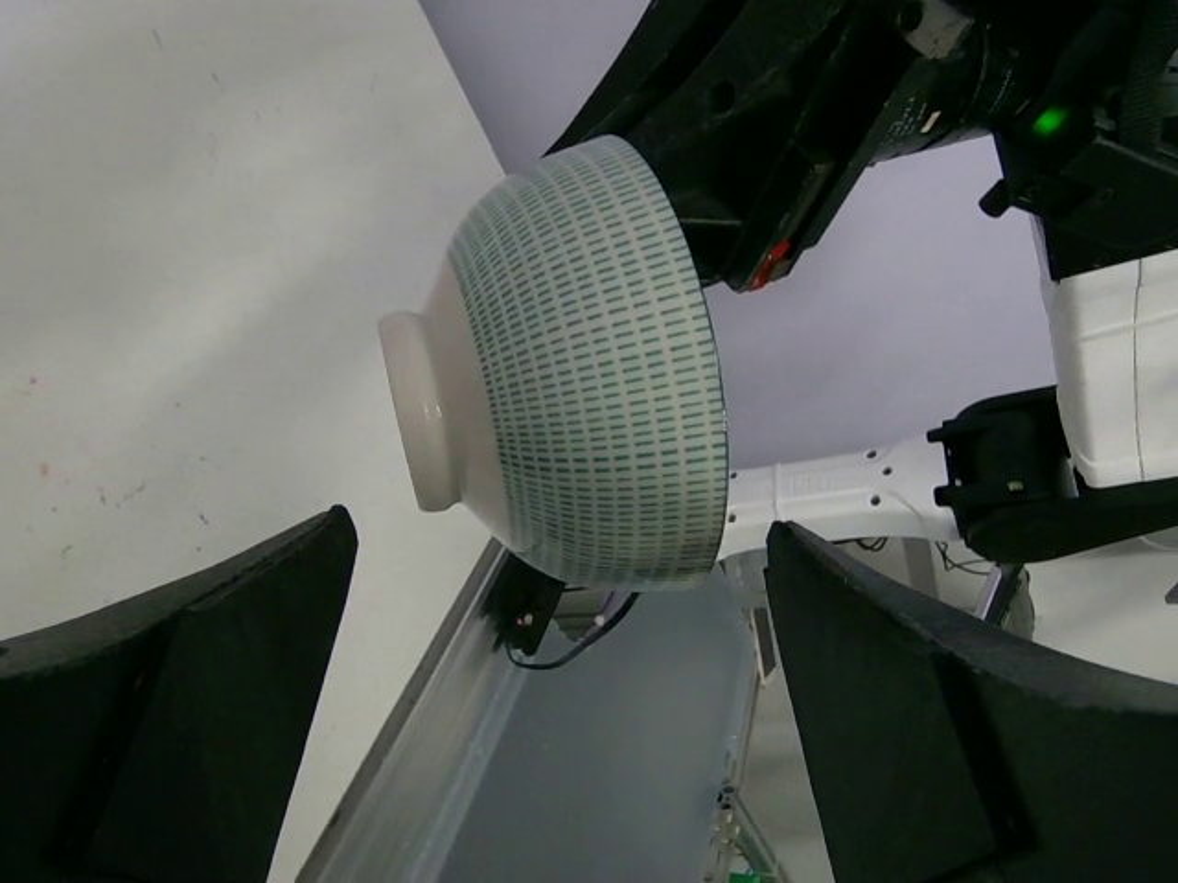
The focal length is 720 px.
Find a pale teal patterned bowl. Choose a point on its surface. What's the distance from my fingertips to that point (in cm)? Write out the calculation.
Where the fingertips would meet: pixel (557, 531), depth ≈ 14.9 cm
Pale teal patterned bowl: pixel (554, 376), depth ≈ 13.3 cm
Ahead = object depth - fingertip depth = 13.3 - 14.9 = -1.6 cm
Right of the fingertips ≈ 0.0 cm
Down from the fingertips ≈ -3.1 cm
Total distance = sqrt(ahead^2 + right^2 + down^2) = sqrt((-1.6)^2 + 0.0^2 + (-3.1)^2) = 3.5 cm
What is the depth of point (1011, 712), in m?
0.063
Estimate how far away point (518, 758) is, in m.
0.575
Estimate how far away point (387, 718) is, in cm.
47.3
